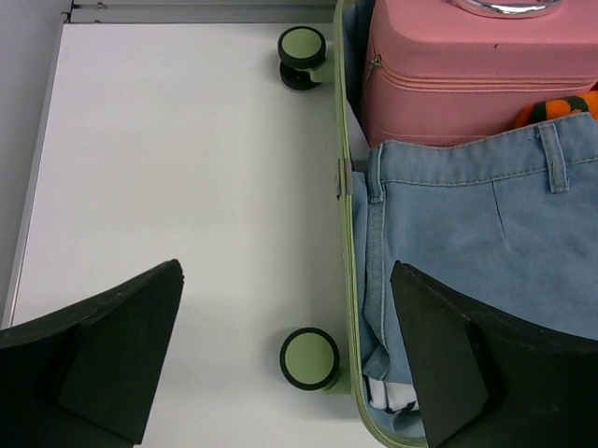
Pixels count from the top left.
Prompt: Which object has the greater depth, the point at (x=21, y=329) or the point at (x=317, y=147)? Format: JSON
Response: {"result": "point at (x=317, y=147)"}

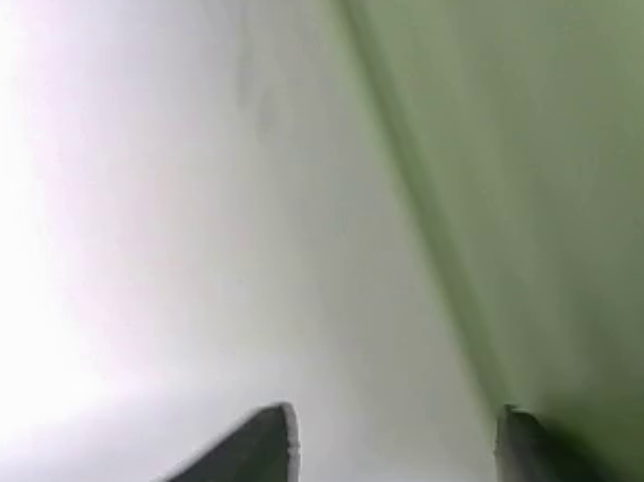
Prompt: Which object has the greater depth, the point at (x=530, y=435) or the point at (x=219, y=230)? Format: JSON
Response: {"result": "point at (x=219, y=230)"}

